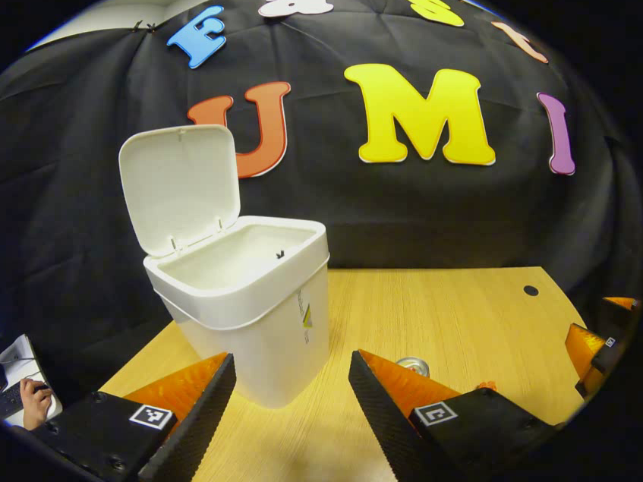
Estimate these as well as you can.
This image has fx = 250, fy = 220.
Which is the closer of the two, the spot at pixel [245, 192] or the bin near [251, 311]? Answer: bin near [251, 311]
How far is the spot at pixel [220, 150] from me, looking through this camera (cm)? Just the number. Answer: 33.6
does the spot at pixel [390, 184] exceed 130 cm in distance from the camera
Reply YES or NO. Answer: NO.
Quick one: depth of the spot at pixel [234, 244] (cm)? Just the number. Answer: 36.9
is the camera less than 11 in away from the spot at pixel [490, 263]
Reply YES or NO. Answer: NO.
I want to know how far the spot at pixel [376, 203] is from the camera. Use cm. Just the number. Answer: 56.8
